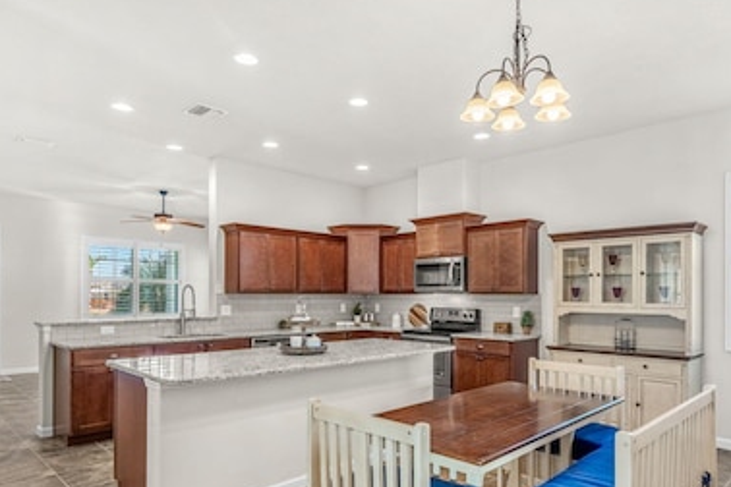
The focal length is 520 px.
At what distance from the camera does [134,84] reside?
423 centimetres

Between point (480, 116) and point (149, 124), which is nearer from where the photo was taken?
point (480, 116)

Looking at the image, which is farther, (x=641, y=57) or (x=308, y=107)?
(x=308, y=107)

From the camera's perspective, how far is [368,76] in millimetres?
4010

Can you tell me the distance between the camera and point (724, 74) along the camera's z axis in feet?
12.5

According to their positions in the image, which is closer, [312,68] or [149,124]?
[312,68]

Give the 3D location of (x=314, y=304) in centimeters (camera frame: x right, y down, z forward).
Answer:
(-71, 88, 717)

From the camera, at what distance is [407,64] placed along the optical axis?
12.5 ft

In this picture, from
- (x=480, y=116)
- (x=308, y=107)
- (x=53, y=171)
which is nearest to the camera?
(x=480, y=116)

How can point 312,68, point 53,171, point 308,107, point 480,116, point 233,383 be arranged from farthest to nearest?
point 53,171
point 308,107
point 312,68
point 233,383
point 480,116

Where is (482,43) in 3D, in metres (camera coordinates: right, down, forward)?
(0.76, -1.27, 3.43)

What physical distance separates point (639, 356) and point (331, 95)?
344 cm

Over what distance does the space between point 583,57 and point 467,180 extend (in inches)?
106

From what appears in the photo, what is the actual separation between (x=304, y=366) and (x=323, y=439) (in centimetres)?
124

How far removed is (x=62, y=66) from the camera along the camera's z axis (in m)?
3.93

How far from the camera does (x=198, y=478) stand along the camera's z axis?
2.99m

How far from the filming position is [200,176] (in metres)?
7.42

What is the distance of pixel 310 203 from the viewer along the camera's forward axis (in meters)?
7.22

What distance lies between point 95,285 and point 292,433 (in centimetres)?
744

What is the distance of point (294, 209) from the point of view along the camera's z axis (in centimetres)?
702

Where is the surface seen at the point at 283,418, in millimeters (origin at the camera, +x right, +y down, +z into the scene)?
(-553, 1196, 3410)

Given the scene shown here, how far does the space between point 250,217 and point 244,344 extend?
5.51ft

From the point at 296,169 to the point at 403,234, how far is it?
1.63 meters
